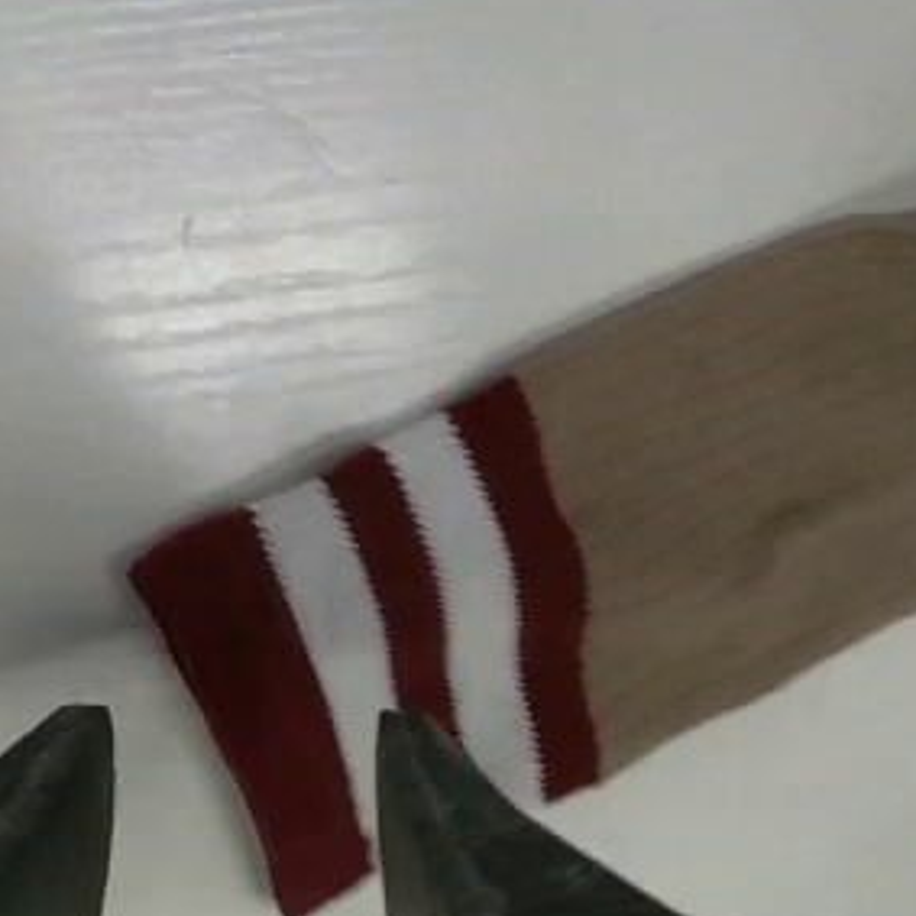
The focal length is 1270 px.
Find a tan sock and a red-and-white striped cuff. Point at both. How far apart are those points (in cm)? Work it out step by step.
Tan sock: pixel (882, 415), depth ≈ 18.9 cm
Red-and-white striped cuff: pixel (428, 551), depth ≈ 17.5 cm
Offset across the image ≈ 7.3 cm
Depth offset = 18.9 − 17.5 = 1.4 cm
Distance = √(offset across the image² + depth offset²) = √(7.3² + 1.4²) = 7.4 cm
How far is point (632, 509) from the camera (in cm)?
18.1
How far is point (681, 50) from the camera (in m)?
0.16
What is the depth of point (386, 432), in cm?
16.6
